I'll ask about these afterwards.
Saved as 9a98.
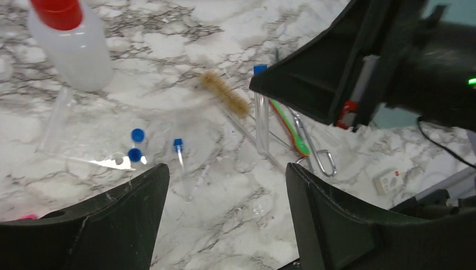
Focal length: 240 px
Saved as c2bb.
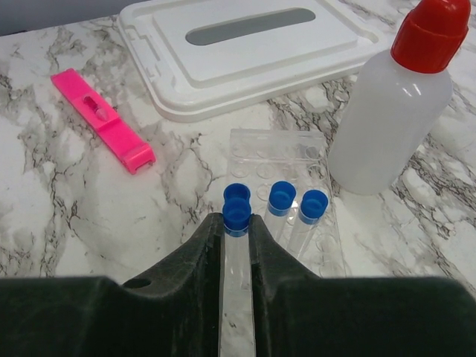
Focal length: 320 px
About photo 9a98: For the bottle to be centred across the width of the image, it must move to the right.
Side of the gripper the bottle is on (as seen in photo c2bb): right
